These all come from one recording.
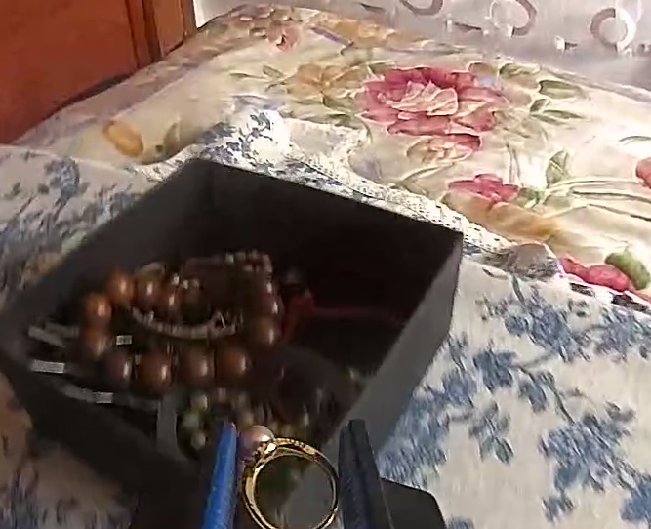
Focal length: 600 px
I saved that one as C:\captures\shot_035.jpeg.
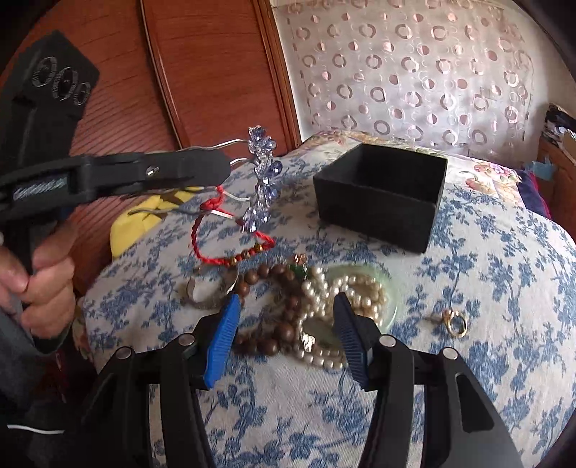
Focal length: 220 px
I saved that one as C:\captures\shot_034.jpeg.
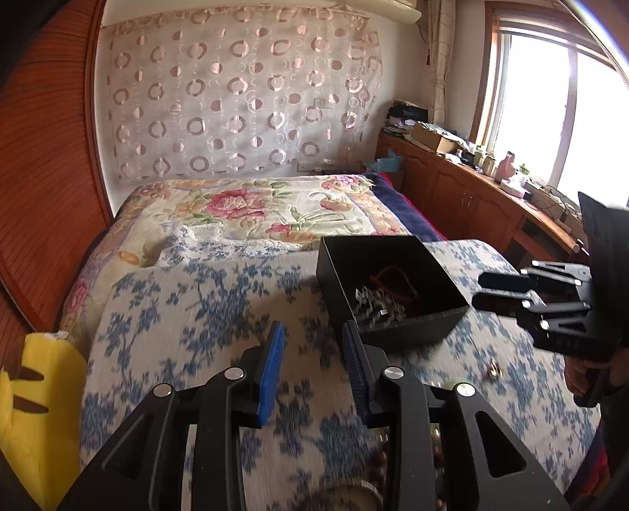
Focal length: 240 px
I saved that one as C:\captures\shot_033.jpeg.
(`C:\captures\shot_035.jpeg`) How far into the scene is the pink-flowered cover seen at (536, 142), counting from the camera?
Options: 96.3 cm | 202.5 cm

96.3 cm

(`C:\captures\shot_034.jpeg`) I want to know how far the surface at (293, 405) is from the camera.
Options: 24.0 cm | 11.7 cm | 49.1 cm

11.7 cm

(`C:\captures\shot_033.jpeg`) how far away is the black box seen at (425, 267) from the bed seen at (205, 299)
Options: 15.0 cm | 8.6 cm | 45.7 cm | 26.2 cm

26.2 cm

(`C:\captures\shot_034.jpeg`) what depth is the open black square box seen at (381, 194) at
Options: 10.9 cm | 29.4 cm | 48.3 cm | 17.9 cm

17.9 cm

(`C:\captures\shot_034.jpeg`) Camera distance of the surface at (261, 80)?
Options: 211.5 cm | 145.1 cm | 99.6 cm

99.6 cm

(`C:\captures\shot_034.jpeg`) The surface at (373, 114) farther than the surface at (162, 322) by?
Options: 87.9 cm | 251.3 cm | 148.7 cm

148.7 cm

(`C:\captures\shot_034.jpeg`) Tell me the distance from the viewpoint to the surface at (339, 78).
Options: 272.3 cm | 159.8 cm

159.8 cm

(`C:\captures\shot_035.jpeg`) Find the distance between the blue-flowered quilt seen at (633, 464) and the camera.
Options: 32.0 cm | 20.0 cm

20.0 cm

